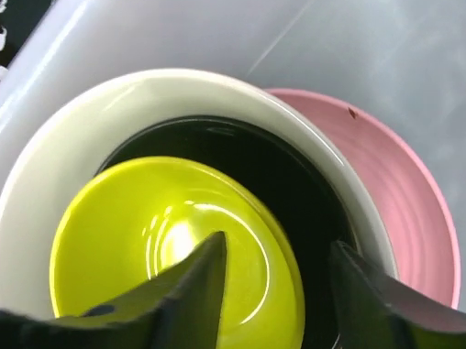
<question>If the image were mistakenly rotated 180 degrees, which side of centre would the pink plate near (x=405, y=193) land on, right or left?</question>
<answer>left</answer>
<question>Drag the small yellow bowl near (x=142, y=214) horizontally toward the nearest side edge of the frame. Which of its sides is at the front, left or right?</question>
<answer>left</answer>
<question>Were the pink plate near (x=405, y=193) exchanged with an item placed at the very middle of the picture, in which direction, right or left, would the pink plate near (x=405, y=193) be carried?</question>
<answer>left</answer>
